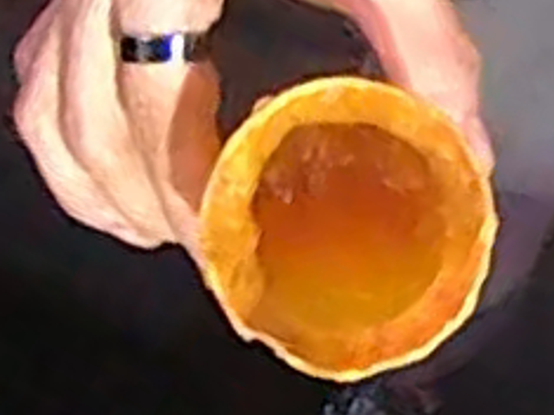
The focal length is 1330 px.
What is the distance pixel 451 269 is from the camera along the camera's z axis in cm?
27.7

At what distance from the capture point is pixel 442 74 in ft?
1.020

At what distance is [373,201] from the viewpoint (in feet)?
1.114

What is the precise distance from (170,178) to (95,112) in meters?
0.028

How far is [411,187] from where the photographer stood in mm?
339

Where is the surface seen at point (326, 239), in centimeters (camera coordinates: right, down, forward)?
(1.2, 0.8, 33.8)

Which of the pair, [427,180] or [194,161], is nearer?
[194,161]

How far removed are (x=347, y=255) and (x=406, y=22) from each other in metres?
0.062

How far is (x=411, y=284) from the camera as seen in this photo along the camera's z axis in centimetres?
33.7

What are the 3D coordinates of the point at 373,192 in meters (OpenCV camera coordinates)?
(0.024, -0.004, 0.340)

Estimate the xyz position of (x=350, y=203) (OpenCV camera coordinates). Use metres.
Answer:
(0.018, -0.001, 0.340)

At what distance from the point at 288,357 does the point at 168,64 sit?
70 mm

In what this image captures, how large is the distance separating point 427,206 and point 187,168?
0.231 ft

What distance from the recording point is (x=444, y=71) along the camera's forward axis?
1.020 ft

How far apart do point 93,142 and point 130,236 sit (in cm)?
3.2

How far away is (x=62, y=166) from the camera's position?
12.85 inches

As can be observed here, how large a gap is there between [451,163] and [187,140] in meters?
0.060

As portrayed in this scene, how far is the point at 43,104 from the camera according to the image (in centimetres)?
32.4

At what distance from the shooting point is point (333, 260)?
1.109ft
